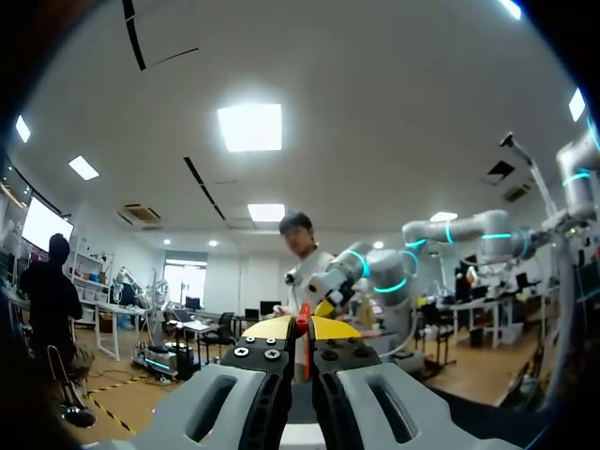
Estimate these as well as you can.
distance from camera to the spot at <193, 286> ... 4.8 m
distance from camera to the spot at <341, 168> ... 2.3 m
distance from camera to the spot at <453, 112> ... 1.3 m
distance from camera to the spot at <378, 332> ... 1.6 m
distance from camera to the spot at <400, 193> ... 2.9 m
distance from camera to the spot at <164, 223> ... 3.5 m
the spot at <471, 214> distance from lens ... 3.6 m
